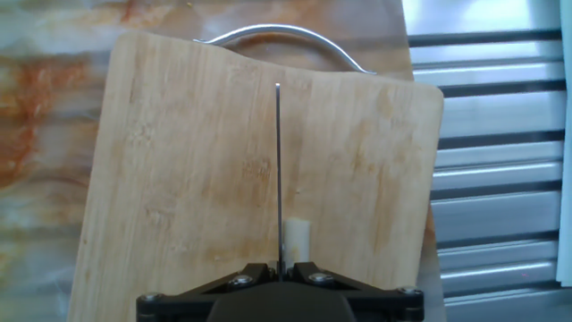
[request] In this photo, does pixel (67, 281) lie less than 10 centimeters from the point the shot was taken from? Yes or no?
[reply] no
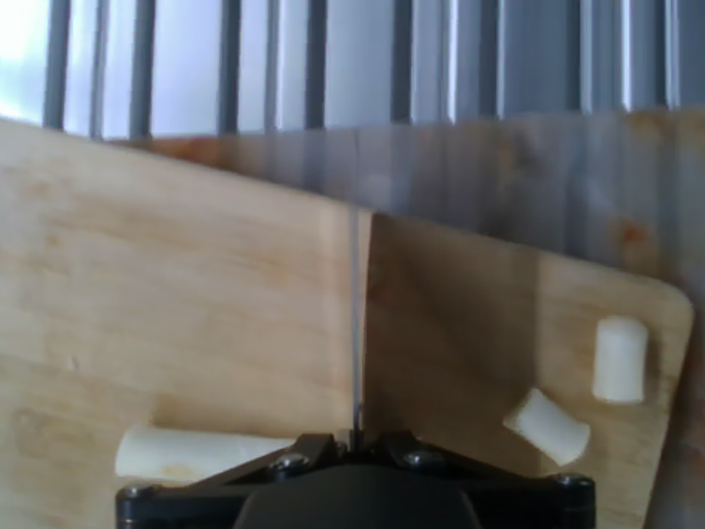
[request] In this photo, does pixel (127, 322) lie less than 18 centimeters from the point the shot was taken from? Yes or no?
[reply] no
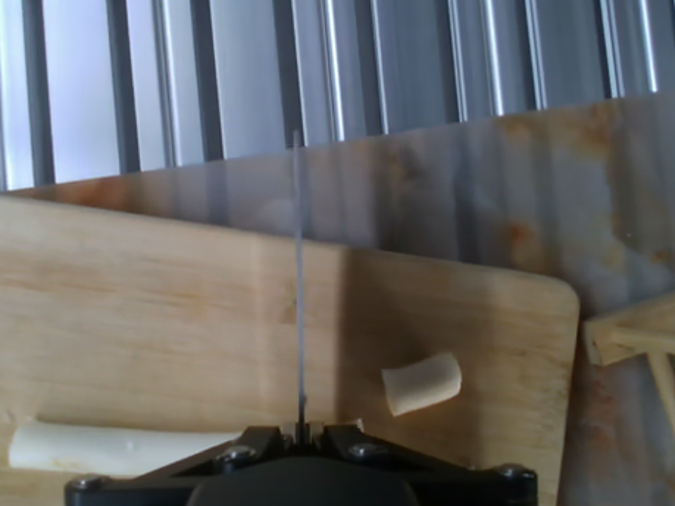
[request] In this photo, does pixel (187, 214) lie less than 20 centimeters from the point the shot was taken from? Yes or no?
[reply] no
